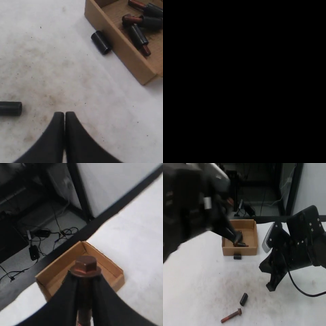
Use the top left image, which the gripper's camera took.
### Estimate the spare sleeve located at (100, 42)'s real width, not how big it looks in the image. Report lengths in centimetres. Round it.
around 2 centimetres

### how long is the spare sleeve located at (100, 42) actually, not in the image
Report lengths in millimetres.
around 36 millimetres

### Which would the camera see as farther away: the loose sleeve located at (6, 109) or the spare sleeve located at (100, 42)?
the spare sleeve

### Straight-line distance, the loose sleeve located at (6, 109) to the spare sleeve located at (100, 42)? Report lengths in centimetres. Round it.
around 16 centimetres

